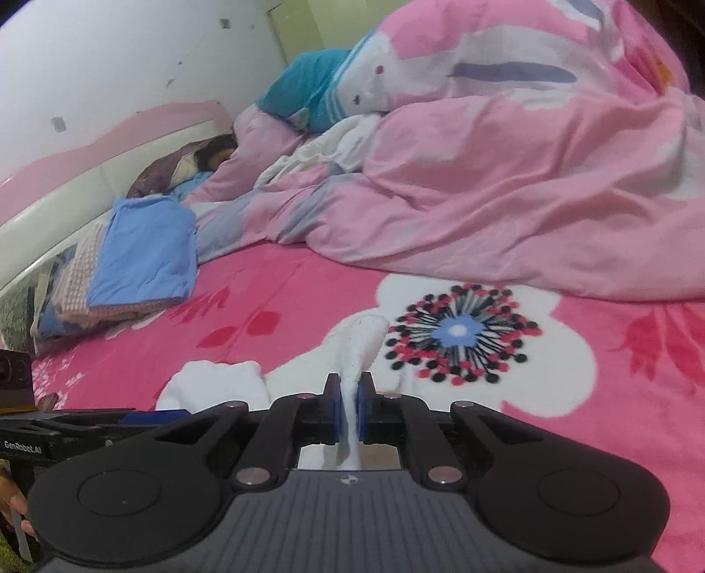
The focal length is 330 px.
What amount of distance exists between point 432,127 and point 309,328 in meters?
0.319

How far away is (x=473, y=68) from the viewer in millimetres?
440

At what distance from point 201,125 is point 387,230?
4.539 feet

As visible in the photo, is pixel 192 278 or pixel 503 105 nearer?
pixel 503 105

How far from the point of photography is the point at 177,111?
47.14 inches

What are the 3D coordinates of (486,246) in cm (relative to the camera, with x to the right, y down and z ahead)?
(13.9, -5.9, 31.6)

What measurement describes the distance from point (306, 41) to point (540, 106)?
2016 mm

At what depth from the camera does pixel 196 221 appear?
736 millimetres

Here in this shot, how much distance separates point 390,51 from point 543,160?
0.435 meters

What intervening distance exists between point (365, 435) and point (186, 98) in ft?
5.845

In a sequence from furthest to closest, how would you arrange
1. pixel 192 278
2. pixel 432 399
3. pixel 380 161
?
pixel 192 278, pixel 380 161, pixel 432 399

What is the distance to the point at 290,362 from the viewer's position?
309 mm

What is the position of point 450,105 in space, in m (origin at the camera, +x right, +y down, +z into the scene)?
(0.141, -0.278, 0.388)

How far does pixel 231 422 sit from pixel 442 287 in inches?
11.23

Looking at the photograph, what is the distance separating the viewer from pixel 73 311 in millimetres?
476

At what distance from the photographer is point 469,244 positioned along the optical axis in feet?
1.073

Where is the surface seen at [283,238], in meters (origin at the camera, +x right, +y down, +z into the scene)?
(-0.121, -0.116, 0.577)

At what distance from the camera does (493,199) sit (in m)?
0.326

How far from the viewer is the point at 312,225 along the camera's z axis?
505mm

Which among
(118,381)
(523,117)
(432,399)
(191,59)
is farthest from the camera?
(191,59)

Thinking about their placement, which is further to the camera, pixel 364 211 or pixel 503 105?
pixel 364 211

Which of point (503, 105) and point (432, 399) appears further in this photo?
point (503, 105)

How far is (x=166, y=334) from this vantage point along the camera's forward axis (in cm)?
44.4
